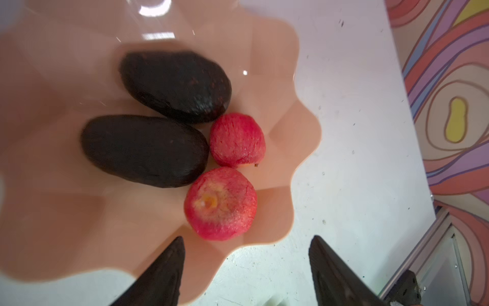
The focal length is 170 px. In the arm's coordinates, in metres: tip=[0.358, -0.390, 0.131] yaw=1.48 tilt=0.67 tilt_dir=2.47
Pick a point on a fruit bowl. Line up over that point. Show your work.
Fruit bowl: at (52, 212)
Where the gripper would land: (225, 228)
Gap right in the image ≈ -0.107 m
Gap up in the image ≈ 0.014 m
Image right, in the arm's axes = (cos(yaw), sin(yaw)) = (cos(1.48), sin(1.48)) = (0.091, 0.996)
Image up, in the arm's axes = (-sin(yaw), cos(yaw)) = (-0.996, 0.091)
Move = gap right * image right + gap up * image up = -0.107 * (0.091, 0.996) + 0.014 * (-0.996, 0.091) = (-0.024, -0.105) m
Goal = tip + move = (0.358, -0.390) + (-0.024, -0.105) = (0.334, -0.495) m
Distance to move = sqrt((-0.024)^2 + (-0.105)^2) = 0.108 m
Already lined up (within 0.02 m)? 0.108 >= 0.02, so no
